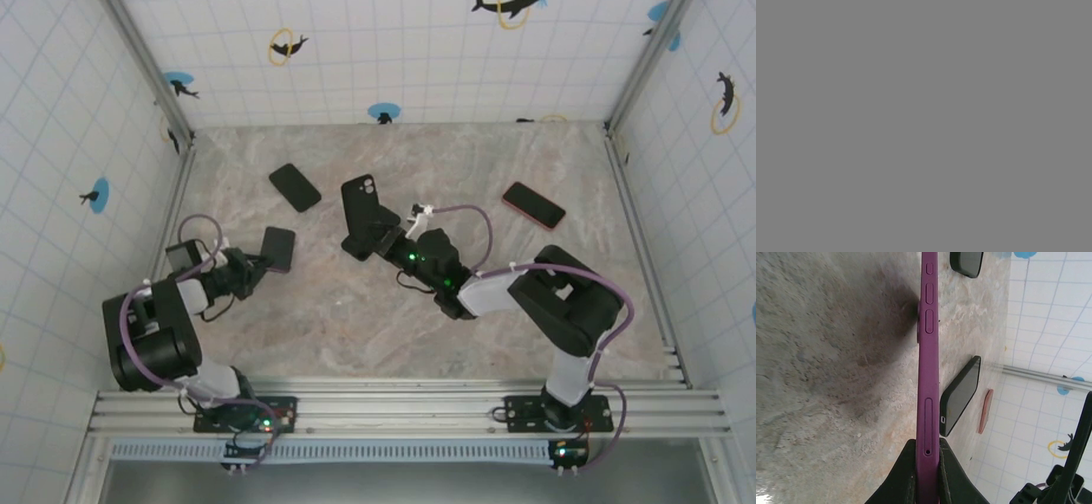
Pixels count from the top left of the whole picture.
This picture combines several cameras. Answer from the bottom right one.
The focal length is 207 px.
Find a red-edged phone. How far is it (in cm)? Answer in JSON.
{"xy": [985, 409], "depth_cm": 64.2}
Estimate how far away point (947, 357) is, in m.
0.247
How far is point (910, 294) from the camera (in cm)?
14.6
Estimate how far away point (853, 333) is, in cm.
10.8
